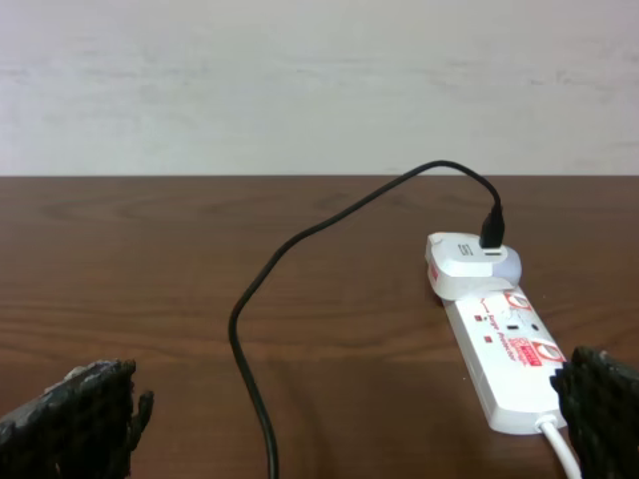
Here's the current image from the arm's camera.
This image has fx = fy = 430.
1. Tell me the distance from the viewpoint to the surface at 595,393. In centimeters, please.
8.2 cm.
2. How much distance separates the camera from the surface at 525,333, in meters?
0.308 m.
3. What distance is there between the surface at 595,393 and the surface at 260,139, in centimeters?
55.6 cm.
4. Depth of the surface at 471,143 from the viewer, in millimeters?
591 mm.
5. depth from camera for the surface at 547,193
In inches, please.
22.2 in.
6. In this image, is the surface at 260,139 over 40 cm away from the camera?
Yes.
